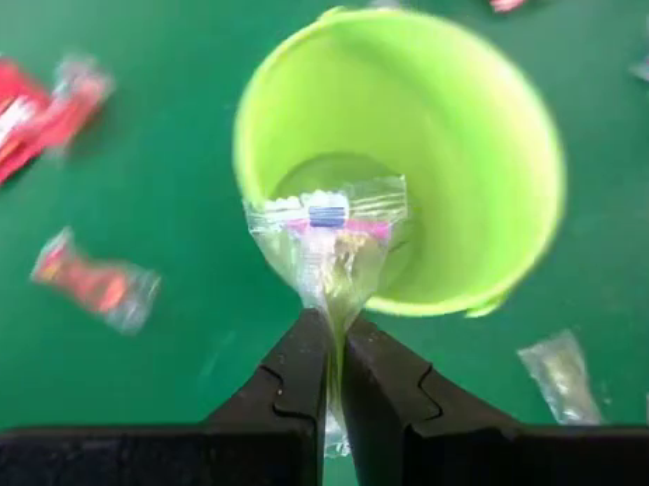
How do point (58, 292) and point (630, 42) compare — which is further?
point (630, 42)

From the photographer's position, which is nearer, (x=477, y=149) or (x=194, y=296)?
(x=477, y=149)

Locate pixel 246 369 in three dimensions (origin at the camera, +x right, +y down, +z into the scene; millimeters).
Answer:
(-49, 77, 274)

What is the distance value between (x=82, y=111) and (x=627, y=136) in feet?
1.34

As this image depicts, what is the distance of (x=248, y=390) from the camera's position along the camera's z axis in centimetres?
6.6

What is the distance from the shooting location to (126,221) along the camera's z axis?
11.16 inches

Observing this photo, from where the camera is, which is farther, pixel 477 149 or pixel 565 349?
pixel 565 349

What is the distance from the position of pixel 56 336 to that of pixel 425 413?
263 mm

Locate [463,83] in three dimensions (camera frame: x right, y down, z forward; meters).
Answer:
(0.071, -0.083, 0.242)

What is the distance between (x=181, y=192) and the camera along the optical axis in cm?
29.6

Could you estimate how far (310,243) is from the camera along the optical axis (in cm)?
10.2

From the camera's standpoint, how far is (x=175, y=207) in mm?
292

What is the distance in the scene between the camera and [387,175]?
0.32m

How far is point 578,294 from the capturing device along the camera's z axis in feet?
1.08

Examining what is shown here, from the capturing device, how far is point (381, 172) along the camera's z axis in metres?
0.32

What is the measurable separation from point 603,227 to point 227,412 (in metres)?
0.36

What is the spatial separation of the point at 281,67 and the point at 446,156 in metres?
0.12

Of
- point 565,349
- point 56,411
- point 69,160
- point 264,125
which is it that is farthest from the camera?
point 565,349

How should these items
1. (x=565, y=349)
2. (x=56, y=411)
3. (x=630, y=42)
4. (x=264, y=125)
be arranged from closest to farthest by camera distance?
(x=264, y=125) < (x=56, y=411) < (x=565, y=349) < (x=630, y=42)

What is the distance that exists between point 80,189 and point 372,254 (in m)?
0.25

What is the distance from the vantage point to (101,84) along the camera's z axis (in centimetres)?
30.0

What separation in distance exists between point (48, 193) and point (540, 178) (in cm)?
28.4

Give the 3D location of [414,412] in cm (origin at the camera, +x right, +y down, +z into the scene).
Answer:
(1.2, 2.3, 6.2)
